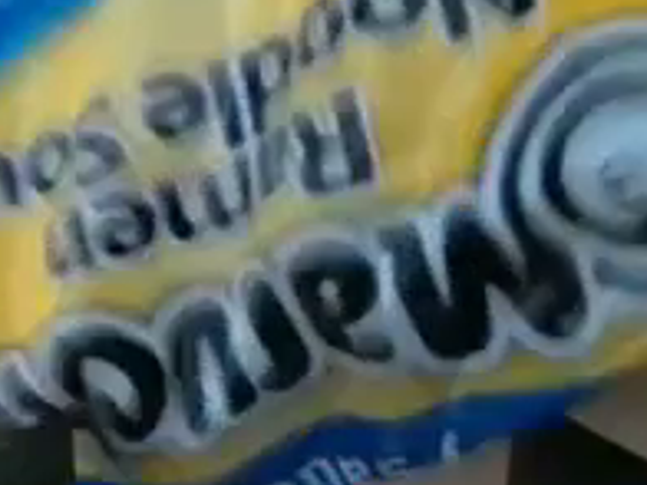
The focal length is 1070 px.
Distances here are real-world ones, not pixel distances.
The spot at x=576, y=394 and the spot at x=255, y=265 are 0.030 m apart.
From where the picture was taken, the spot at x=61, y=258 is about 0.108 m away.
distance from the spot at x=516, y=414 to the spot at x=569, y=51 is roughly 0.032 m
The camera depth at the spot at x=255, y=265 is 0.100 m.
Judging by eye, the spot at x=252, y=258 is 0.099 m from the camera.
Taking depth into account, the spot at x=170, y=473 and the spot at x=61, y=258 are 0.025 m apart.
